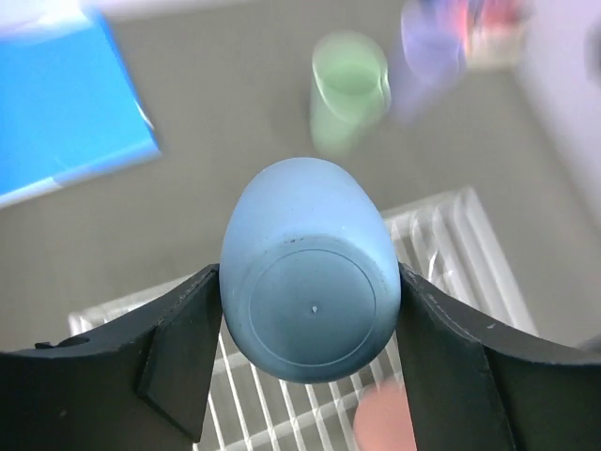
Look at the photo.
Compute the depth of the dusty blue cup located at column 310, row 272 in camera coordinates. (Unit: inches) About 4.2 in.
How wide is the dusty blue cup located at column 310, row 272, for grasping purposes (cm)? About 5.7 cm.
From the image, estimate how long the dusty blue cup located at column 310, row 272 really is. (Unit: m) About 0.084 m.
